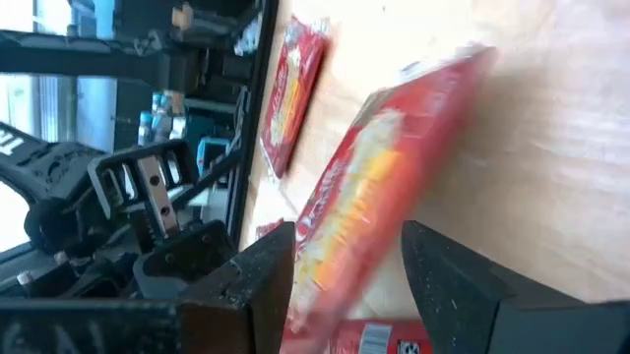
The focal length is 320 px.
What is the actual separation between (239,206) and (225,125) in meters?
1.986

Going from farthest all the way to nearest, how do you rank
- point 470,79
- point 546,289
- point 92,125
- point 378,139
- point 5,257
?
1. point 92,125
2. point 5,257
3. point 378,139
4. point 470,79
5. point 546,289

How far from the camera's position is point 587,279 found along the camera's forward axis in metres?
0.101

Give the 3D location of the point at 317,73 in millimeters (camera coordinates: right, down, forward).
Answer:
(1, -104, 313)

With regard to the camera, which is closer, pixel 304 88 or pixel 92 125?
pixel 304 88

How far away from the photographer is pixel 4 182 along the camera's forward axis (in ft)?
0.922

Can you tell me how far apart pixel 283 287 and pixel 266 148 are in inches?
13.16

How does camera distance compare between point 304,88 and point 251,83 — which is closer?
point 304,88

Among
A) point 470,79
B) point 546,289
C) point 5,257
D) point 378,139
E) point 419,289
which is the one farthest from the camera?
point 5,257

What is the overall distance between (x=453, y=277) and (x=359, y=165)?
0.075 meters

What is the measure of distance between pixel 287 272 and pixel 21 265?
0.810ft

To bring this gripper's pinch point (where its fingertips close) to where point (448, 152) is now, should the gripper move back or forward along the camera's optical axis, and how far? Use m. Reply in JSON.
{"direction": "forward", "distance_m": 0.047}

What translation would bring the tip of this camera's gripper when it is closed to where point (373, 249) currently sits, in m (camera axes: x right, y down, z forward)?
(0.013, 0.010, 0.020)

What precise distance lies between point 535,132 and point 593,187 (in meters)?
0.028

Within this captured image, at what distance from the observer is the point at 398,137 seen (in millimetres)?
129

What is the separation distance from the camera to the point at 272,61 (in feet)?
1.556

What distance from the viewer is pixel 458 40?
0.155 m

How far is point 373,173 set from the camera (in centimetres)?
13.2

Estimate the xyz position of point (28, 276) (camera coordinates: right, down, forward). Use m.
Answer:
(-0.195, 0.066, 0.214)

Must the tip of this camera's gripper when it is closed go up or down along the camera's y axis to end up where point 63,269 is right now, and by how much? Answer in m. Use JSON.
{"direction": "down", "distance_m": 0.045}

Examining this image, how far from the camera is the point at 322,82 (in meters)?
0.301

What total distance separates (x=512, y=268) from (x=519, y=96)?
0.068 m

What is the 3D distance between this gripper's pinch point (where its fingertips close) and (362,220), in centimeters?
2.4

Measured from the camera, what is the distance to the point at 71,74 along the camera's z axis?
400 mm

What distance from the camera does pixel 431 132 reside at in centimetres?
12.0

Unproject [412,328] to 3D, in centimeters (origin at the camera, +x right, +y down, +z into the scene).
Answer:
(4.9, 7.6, 16.0)
